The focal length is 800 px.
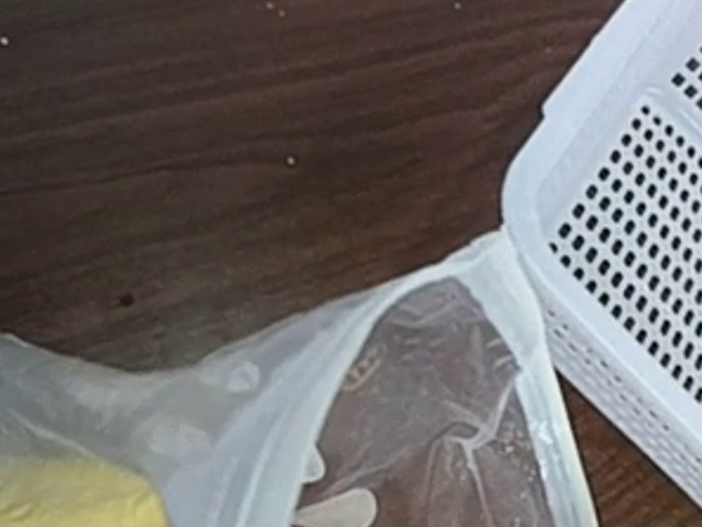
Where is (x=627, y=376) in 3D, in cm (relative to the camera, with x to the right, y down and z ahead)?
(9.8, 4.1, 27.0)

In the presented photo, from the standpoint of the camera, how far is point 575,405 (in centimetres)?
37.5

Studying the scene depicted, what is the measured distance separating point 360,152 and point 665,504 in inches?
9.28

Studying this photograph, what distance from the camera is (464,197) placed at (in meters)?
0.396

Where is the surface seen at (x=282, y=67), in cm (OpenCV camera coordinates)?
(-3.4, -9.9, 39.1)

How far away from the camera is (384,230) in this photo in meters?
0.376

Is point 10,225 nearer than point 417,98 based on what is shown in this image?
Yes

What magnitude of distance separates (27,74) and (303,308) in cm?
17.3

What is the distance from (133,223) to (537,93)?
235 mm

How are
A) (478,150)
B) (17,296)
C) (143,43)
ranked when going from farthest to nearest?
(478,150) > (143,43) > (17,296)

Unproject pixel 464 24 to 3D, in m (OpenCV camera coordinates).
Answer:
(0.066, -0.134, 0.436)

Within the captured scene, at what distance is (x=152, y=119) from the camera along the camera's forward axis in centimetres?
36.1

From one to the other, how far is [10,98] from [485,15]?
268mm

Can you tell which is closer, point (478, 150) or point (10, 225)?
point (10, 225)

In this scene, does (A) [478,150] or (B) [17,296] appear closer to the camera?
(B) [17,296]

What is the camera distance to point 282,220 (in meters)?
0.363

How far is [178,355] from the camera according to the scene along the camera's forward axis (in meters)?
0.329

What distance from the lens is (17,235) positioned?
12.78 inches

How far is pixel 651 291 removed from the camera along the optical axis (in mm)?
404

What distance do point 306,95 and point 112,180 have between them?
0.107 meters

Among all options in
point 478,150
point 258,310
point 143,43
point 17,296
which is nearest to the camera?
point 17,296

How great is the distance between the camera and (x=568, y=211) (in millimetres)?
404

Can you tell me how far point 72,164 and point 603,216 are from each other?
27.0cm
